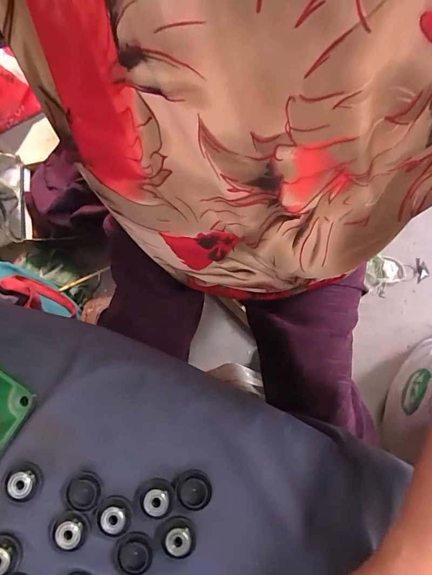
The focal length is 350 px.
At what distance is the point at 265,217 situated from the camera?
0.253 meters

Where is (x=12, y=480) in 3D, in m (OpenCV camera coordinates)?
(-0.184, 0.175, 0.313)

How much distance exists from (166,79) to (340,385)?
1.210 feet

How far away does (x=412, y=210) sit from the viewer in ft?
0.810

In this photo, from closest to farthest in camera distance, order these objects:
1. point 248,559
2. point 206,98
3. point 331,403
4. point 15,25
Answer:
point 206,98 < point 15,25 < point 248,559 < point 331,403

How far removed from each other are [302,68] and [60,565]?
0.422m

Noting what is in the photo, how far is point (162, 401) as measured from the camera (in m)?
0.331

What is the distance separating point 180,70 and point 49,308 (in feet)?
2.087

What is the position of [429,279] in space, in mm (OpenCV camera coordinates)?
(517, -20, 839)

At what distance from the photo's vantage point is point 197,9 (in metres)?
0.164

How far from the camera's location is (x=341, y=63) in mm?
165

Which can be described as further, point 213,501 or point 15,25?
point 213,501

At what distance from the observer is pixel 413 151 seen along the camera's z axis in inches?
8.08

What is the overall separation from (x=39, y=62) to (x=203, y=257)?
0.195 metres

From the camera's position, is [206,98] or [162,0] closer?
[162,0]

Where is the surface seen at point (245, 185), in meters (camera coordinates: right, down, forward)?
(0.020, -0.070, 0.237)

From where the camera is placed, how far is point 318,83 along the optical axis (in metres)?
0.175

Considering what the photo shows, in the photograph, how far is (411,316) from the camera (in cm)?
82.3

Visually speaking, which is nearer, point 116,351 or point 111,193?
point 111,193

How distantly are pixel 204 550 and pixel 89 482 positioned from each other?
12.0 cm

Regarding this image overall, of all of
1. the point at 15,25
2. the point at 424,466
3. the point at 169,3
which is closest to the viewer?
the point at 169,3

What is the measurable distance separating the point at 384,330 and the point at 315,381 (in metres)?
0.492

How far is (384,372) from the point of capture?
0.787 m
